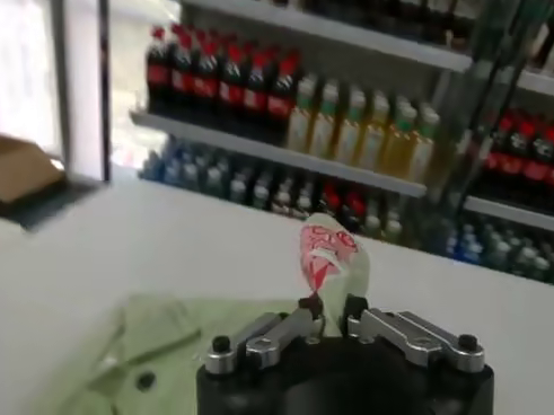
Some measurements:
1. Distance between the button at (x=143, y=382) and point (x=323, y=64) please
Use inches.
46.2
2. closer to camera: point (x=15, y=232) or the button at (x=143, y=382)?
button at (x=143, y=382)
3. Compute the depth of point (x=370, y=204) in camera coordinates. Use inches.
47.9
4. Point (x=422, y=80) to point (x=443, y=247), how far? Use inches.
23.2
